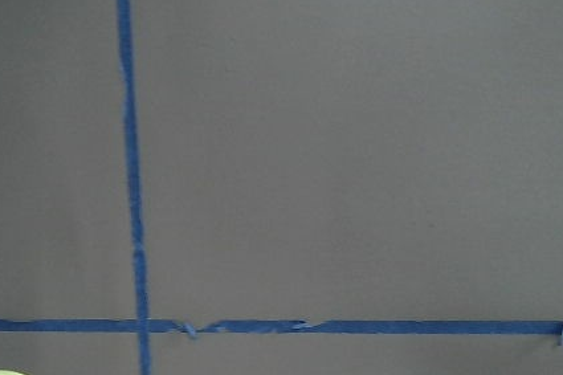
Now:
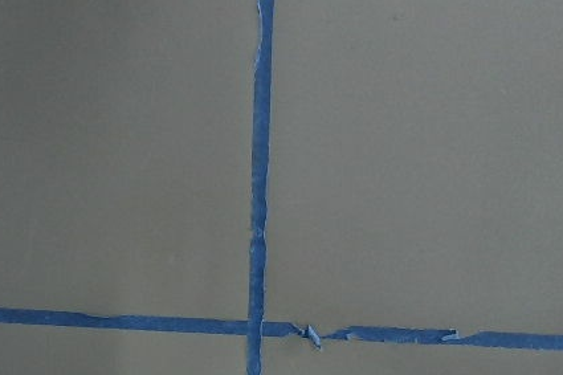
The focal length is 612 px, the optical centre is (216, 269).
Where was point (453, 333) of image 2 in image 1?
[304, 322]
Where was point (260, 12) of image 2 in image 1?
[126, 73]
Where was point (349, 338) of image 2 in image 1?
[219, 331]
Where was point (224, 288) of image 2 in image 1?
[116, 293]
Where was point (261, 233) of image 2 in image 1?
[141, 247]
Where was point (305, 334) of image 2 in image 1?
[183, 329]
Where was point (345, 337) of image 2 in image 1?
[216, 330]
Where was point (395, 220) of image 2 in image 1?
[247, 231]
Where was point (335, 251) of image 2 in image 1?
[201, 258]
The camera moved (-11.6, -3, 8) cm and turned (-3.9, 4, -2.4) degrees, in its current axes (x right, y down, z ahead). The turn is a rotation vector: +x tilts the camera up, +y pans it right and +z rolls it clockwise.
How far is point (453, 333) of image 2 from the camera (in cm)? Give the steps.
Same point in image 1: (304, 322)
Lens distortion: small
Without the rotation = (304, 322) rotated by (3.9, -4, 2.4) degrees = (259, 283)
Parallax in x = 259 - 453 = -194 px
Pixels from centre = 259 - 216 = 43 px
Depth = (focal length * move right - pixels from centre * move ahead) / parallax = (612 * (-11.6) - 43 * 8) / (-194) = (-7099.2 - 344) / (-194) = -7443.2 / (-194) = 38.4 cm
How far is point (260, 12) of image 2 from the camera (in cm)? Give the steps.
Same point in image 1: (126, 73)
Lens distortion: small
Without the rotation = (126, 73) rotated by (3.9, -4, 2.4) degrees = (89, 18)
Parallax in x = 89 - 260 = -171 px
Pixels from centre = 89 - 216 = -127 px
Depth = (focal length * move right - pixels from centre * move ahead) / parallax = (612 * (-11.6) - (-127) * 8) / (-171) = (-7099.2 - (-1016)) / (-171) = -6083.2 / (-171) = 35.6 cm
